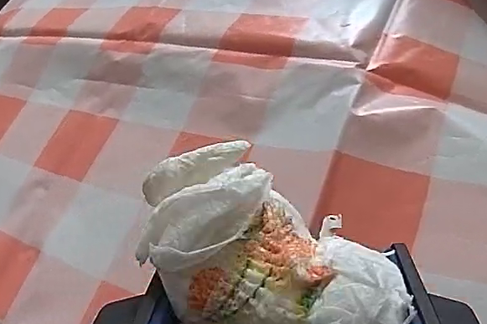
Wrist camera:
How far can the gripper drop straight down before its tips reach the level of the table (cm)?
12.6 centimeters.
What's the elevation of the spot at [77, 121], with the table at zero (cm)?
0.0 centimeters.
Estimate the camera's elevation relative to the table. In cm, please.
24.8 centimeters.
